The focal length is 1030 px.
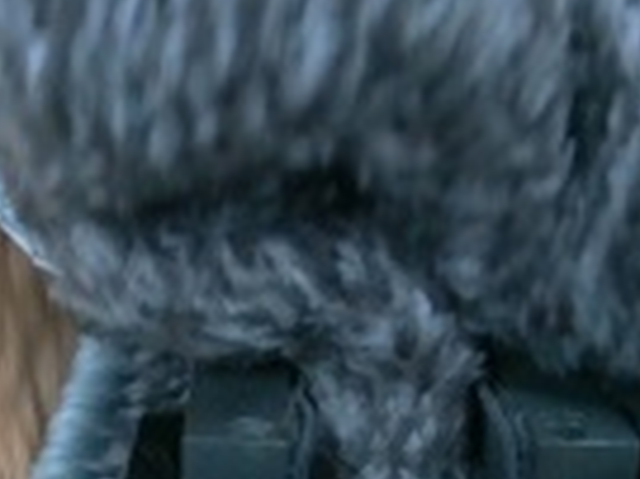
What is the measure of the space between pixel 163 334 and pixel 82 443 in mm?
13

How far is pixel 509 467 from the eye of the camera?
0.079 meters

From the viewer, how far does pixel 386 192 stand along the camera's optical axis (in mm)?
81

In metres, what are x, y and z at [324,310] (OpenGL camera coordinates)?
(0.000, -0.006, -0.083)

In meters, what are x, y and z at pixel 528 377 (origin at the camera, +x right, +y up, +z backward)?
(0.017, -0.011, -0.085)

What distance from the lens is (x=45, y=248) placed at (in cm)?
8.6

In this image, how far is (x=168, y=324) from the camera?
0.085 metres

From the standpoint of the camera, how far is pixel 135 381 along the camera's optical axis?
0.298 ft

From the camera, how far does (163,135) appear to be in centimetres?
7.6

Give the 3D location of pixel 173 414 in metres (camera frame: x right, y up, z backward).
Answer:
(-0.013, -0.016, -0.090)

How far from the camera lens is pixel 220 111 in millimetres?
75

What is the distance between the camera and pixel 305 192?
0.270ft

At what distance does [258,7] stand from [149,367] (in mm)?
32

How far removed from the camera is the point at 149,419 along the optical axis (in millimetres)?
90

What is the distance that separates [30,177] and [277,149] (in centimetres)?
2.0

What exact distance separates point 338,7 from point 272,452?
36 mm

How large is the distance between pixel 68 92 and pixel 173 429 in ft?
0.102
